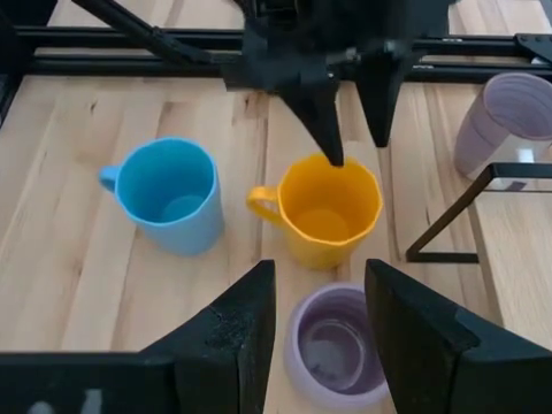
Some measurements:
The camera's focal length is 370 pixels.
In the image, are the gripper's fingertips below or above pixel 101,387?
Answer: In the image, the gripper's fingertips are above pixel 101,387.
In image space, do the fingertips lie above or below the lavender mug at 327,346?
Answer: The fingertips appear above the lavender mug at 327,346 in the image.
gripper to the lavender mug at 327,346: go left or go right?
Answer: Right, judging by the image.
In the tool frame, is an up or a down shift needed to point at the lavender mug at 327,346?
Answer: Move the gripper down.
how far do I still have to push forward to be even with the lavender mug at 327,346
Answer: Something like 0.184 meters.
